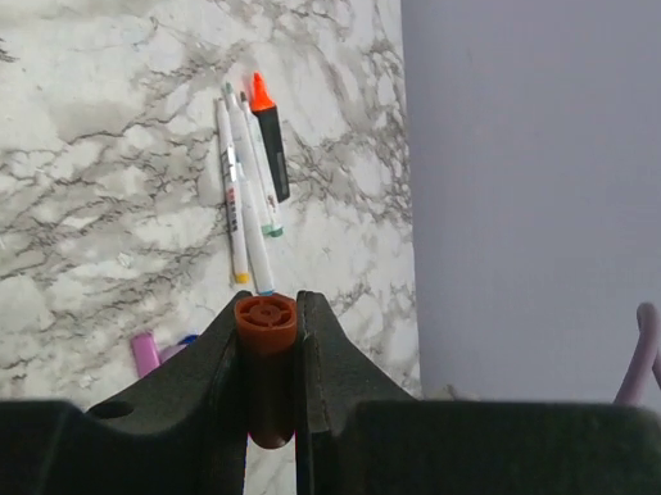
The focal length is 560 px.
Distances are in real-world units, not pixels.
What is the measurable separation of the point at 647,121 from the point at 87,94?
1.989 ft

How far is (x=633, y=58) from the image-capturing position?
2.098 feet

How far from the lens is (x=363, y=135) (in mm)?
607

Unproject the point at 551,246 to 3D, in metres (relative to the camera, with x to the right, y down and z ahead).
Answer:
(0.274, -0.001, 0.706)

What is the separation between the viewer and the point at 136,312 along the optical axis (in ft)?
1.033

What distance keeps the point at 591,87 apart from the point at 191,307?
0.549 metres

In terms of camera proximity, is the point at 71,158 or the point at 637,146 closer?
the point at 71,158

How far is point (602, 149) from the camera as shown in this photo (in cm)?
66.5

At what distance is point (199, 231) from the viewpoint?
363 millimetres

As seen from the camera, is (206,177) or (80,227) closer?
(80,227)

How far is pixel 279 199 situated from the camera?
433 mm

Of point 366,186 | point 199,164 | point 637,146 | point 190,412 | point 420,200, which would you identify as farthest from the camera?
point 420,200

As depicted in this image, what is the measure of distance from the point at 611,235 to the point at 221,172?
1.648 feet

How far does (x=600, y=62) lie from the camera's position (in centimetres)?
65.6

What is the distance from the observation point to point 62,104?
0.272m

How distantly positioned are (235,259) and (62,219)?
5.50 inches

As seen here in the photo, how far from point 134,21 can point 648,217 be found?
596mm

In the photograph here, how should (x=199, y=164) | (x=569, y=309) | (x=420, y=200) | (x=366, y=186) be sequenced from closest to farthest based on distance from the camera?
1. (x=199, y=164)
2. (x=366, y=186)
3. (x=569, y=309)
4. (x=420, y=200)

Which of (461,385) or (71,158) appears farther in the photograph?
(461,385)

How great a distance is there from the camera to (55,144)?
0.268m

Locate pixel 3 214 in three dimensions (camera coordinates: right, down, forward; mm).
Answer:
(-148, -15, 243)

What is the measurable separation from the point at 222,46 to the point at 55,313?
0.726 feet

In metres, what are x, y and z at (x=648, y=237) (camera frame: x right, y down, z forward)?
(0.366, -0.011, 0.657)
